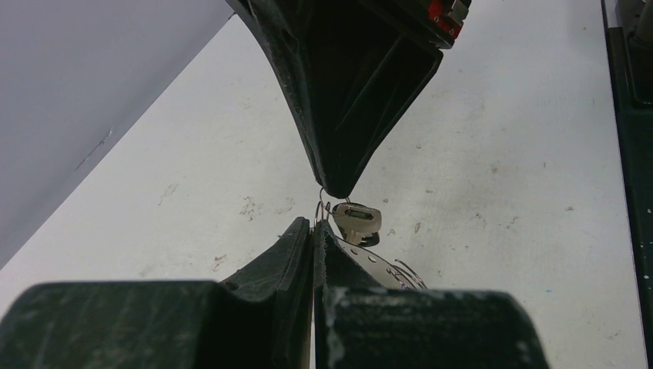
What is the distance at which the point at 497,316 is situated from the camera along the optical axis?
31 millimetres

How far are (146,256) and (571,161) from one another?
1.510 feet

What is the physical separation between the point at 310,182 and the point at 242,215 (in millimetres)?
88

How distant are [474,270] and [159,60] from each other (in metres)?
0.720

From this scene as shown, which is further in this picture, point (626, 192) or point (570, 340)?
point (626, 192)

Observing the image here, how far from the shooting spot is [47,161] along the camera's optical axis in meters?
0.550

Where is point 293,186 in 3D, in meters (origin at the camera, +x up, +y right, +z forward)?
(0.003, -0.036, 0.390)

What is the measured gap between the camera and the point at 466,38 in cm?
46.4

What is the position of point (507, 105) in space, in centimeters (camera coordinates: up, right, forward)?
(9.2, 20.1, 36.5)

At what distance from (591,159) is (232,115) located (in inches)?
18.00

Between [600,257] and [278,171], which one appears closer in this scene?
[600,257]

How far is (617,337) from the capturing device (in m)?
0.216

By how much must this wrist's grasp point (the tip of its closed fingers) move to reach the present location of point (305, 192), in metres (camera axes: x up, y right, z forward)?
(0.012, -0.017, 0.229)

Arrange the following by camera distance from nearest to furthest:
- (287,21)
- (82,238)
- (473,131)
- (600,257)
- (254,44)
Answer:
1. (287,21)
2. (600,257)
3. (473,131)
4. (82,238)
5. (254,44)

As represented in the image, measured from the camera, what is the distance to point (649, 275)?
231 mm

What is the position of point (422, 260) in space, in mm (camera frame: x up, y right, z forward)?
(-63, 85, 288)

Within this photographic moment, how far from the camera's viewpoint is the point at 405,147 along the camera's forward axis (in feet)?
1.224

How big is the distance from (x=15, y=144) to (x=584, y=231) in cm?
73.4

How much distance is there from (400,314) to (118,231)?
1.635 ft

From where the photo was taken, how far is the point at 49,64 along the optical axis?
53.0cm

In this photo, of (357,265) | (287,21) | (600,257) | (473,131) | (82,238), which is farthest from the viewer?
(82,238)

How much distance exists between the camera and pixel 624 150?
29.1 cm

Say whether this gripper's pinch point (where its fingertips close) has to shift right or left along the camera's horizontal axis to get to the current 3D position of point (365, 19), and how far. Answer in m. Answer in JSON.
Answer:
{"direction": "right", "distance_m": 0.021}

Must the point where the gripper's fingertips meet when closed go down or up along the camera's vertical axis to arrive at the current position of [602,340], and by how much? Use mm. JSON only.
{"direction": "down", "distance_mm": 83}

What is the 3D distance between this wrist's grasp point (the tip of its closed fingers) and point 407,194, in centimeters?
20.5

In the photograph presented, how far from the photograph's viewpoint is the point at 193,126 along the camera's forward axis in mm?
543

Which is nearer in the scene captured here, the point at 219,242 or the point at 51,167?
the point at 219,242
